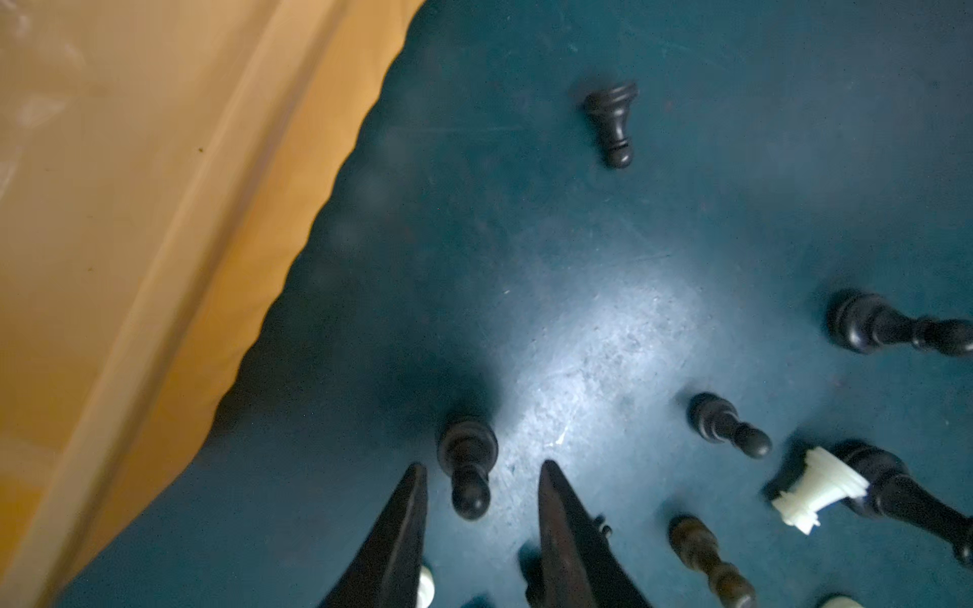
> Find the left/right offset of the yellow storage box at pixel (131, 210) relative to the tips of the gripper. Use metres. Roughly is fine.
0.11 metres left
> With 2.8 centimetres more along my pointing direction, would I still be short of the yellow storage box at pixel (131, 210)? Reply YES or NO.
YES
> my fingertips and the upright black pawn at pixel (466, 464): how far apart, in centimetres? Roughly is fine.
1 centimetre
